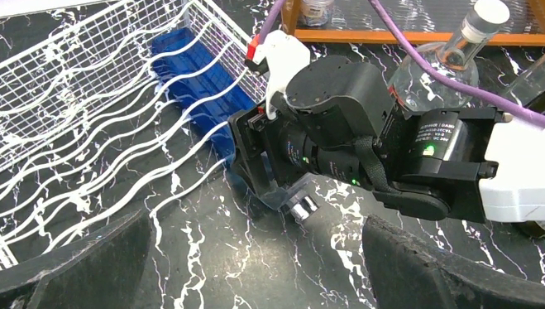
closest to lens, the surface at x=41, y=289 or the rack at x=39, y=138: The surface at x=41, y=289
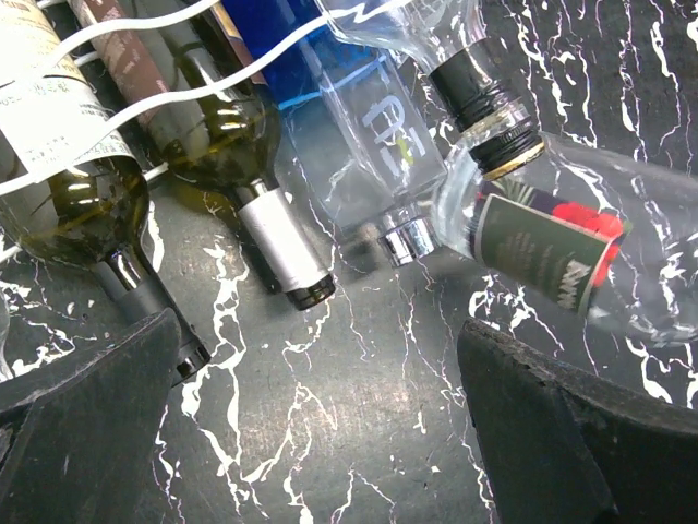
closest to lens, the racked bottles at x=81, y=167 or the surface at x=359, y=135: The racked bottles at x=81, y=167
